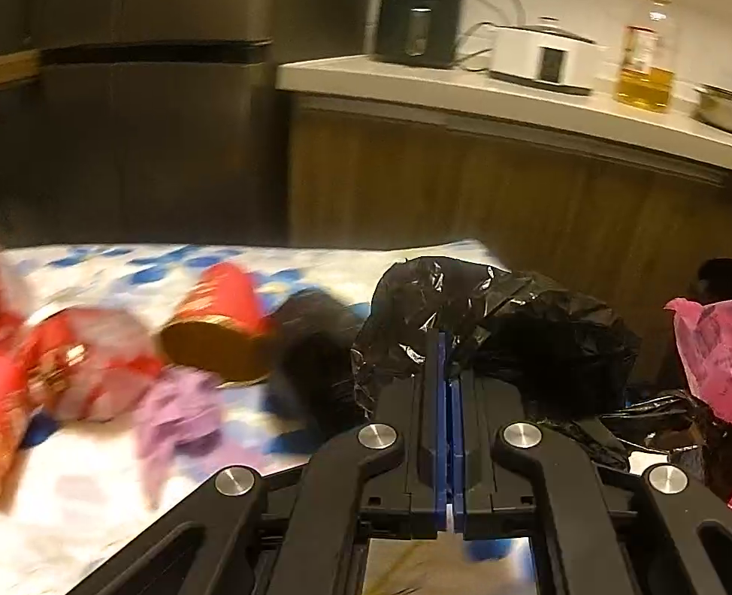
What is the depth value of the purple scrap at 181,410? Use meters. 0.256 m
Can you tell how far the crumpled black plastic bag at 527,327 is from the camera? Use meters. 0.108 m
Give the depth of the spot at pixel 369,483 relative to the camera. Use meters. 0.078 m
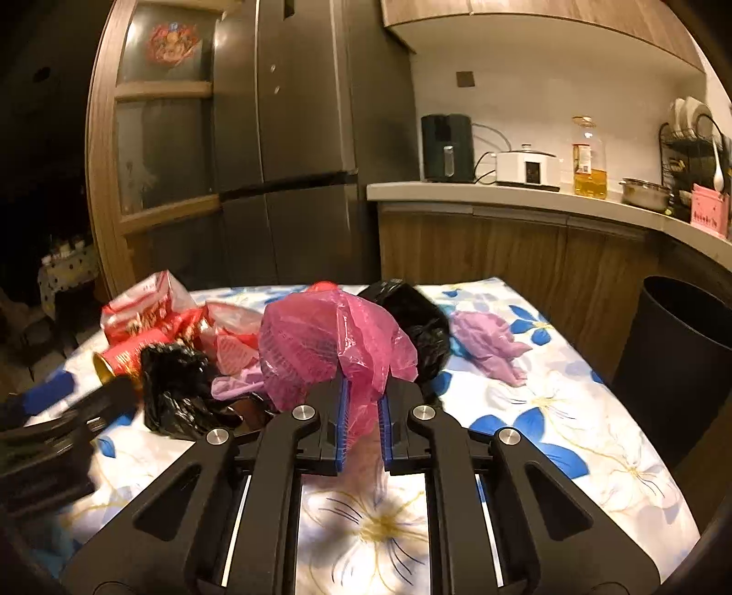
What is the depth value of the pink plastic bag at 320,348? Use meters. 0.121 m
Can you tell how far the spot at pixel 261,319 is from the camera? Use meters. 0.271 m
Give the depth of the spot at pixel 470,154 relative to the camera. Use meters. 0.989 m
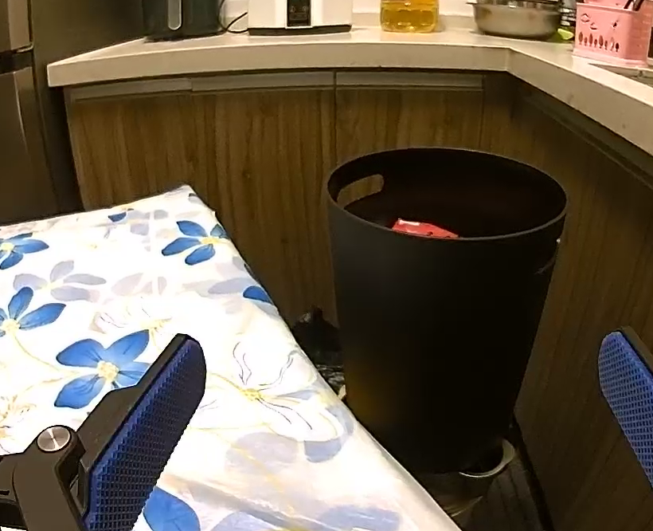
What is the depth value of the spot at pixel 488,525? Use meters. 0.795 m
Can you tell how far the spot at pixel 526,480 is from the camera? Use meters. 0.863 m
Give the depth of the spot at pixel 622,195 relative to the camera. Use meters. 0.490 m
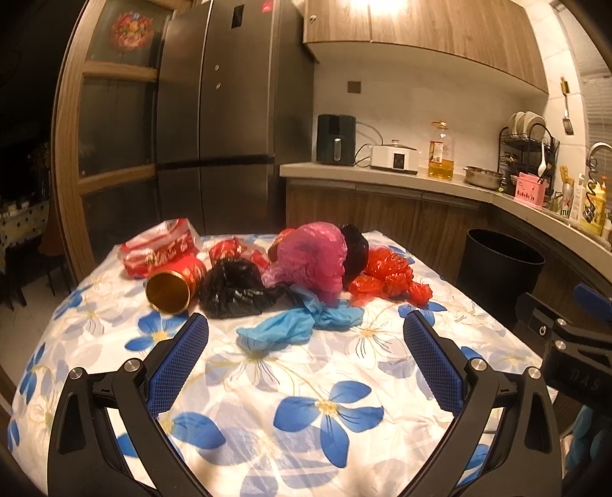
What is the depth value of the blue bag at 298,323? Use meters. 0.260 m
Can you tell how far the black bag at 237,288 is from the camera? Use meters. 0.294 m
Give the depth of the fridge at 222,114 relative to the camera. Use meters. 0.865 m
